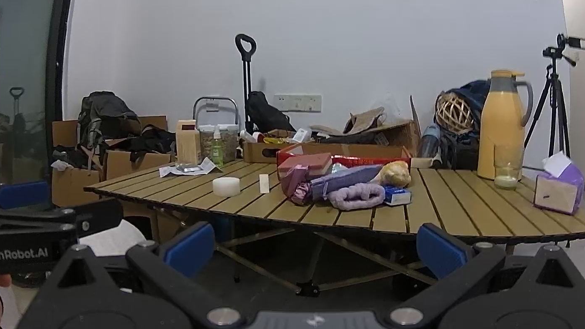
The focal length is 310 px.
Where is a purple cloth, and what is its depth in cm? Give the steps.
Position in the image: (342, 179)
Opposite edges: (311, 191), (381, 167)
Size in pixels = √((381 − 311)² + (191 − 167)²) = 74 px
Actual size ≈ 14.0 cm
Depth = focal length × actual size / size in pixels = 310 × 14.0 / 74 = 58.6 cm
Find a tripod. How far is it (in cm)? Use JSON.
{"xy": [554, 86], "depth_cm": 102.6}
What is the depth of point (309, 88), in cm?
156.8
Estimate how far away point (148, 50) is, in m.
1.734
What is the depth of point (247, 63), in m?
1.376
